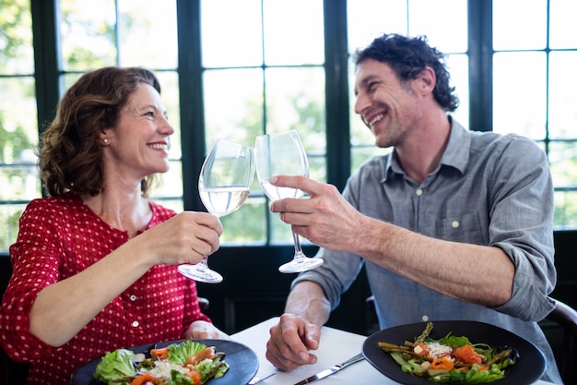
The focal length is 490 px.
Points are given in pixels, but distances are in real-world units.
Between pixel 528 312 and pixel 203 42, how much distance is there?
2113 millimetres

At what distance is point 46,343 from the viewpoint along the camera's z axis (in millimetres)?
1086

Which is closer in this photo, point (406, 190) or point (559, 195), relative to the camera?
point (406, 190)

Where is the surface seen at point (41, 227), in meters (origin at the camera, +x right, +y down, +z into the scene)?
(-0.69, 0.10, 1.38)

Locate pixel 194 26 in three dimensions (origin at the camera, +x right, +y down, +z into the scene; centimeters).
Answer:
(-50, -88, 262)

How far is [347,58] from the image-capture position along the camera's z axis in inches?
101

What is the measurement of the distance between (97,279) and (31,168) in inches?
78.8

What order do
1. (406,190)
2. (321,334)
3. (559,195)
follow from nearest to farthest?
1. (321,334)
2. (406,190)
3. (559,195)

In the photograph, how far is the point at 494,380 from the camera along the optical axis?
84 cm

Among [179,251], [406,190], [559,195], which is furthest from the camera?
[559,195]

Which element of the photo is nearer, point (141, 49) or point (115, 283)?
point (115, 283)

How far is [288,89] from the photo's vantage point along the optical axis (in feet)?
8.68

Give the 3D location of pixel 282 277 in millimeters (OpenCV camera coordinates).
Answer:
(-32, 448, 2598)

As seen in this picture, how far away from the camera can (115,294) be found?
1.10 m

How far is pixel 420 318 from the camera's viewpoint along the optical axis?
159cm

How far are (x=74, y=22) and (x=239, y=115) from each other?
104 cm

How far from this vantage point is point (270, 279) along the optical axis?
2.62 metres

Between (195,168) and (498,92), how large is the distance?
1.65 metres

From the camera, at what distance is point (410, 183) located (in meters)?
1.70

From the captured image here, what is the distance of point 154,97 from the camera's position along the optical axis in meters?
1.67

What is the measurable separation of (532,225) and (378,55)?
0.90 meters

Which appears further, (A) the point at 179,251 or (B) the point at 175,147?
(B) the point at 175,147

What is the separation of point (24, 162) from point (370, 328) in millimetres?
2120
